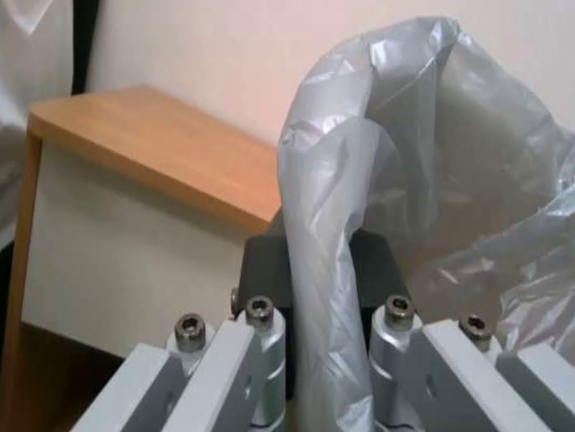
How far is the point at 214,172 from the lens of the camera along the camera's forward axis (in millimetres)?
347

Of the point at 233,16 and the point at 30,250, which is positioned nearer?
the point at 30,250

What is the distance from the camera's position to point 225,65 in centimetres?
59.5

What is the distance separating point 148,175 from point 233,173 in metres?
0.11

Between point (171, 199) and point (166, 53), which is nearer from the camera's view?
point (171, 199)

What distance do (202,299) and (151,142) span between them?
12.7 cm

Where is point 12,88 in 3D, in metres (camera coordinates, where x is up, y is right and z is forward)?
(0.102, -0.293, 0.360)

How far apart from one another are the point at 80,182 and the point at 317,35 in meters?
0.43

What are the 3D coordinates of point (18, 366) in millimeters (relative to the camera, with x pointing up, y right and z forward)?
(-112, -269, 335)

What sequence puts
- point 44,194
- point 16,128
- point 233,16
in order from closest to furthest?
point 44,194 → point 16,128 → point 233,16

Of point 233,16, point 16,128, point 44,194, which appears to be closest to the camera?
point 44,194

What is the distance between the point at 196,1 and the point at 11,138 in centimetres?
32.6

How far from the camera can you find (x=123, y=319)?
13.17 inches

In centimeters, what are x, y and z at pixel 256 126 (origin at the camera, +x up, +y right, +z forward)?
(11.9, -5.5, 62.3)

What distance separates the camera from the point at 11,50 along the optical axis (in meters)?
0.35

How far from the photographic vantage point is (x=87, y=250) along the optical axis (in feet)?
1.03

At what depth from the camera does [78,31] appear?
53.4 centimetres

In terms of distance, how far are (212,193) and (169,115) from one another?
0.703 feet

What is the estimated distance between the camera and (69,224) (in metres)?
0.31

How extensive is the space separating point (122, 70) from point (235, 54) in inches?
7.60

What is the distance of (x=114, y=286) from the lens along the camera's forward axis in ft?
1.07

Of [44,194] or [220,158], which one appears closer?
[44,194]

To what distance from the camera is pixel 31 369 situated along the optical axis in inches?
14.55
